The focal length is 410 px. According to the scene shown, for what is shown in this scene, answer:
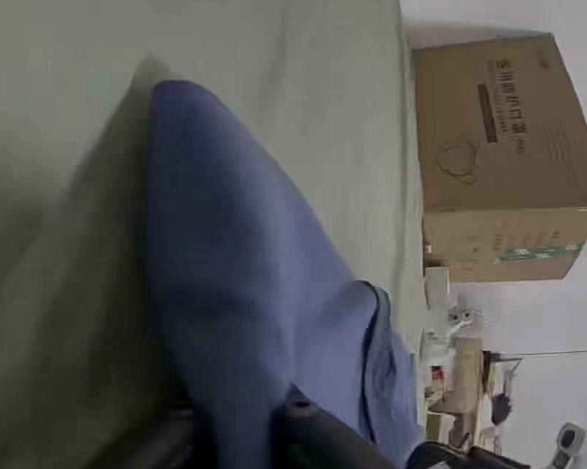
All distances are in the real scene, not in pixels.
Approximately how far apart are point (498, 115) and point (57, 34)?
1180 millimetres

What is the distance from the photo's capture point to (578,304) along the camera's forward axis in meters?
2.076

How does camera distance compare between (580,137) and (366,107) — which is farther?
(580,137)

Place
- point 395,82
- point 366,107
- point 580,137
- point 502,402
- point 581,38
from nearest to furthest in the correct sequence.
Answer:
point 366,107, point 395,82, point 580,137, point 581,38, point 502,402

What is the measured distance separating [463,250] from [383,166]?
806 millimetres

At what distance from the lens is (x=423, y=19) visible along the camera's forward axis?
112.2cm

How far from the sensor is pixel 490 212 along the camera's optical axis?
3.106 ft

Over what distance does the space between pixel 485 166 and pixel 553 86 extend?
1.175ft

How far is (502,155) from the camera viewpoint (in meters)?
0.987

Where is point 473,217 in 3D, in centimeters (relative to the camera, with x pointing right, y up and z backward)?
(45.1, 3.8, -97.8)

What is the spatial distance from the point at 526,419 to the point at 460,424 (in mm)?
1017

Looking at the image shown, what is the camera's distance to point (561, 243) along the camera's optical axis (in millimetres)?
1021

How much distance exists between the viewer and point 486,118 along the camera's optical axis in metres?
1.048

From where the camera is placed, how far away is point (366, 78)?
41.5cm

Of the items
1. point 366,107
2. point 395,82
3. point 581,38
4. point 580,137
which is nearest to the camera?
point 366,107

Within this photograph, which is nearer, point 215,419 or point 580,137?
point 215,419

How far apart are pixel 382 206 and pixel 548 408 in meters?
2.715

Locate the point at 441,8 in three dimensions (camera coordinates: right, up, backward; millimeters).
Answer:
(460, 663, -1074)

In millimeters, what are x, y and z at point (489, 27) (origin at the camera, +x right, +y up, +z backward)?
(630, 628, -1100)

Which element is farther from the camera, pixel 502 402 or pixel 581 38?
pixel 502 402

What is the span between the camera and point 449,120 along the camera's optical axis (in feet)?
3.565

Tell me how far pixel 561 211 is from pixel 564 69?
1.556ft

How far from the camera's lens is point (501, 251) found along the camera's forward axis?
1.118 meters
